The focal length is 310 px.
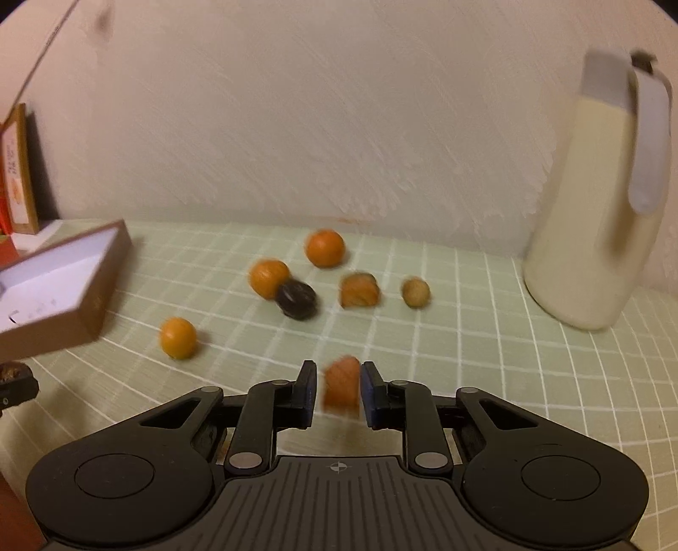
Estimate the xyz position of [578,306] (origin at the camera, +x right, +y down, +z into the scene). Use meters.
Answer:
(0.233, 0.012, 0.240)

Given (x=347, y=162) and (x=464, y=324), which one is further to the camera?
(x=347, y=162)

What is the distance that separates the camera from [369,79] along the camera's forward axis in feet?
0.969

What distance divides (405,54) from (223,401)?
360 millimetres

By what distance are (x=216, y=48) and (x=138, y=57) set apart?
0.511ft

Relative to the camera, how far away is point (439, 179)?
13.68 inches

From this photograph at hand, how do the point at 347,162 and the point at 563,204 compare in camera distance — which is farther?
the point at 347,162

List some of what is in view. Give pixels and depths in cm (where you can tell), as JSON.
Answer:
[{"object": "grey handle", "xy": [648, 155]}, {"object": "small brown fruit", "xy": [415, 291], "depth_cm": 27.8}]

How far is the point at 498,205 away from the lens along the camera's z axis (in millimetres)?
343

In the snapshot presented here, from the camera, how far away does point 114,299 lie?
31.1cm

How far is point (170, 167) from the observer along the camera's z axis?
0.428m

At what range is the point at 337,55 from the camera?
284 mm

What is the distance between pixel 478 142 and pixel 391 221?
153 mm

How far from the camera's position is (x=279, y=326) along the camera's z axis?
27.6 cm

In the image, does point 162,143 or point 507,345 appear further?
point 162,143

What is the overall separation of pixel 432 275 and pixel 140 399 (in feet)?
1.003

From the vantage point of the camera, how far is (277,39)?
281mm

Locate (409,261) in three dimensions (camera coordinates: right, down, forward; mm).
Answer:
(82, -36, 348)
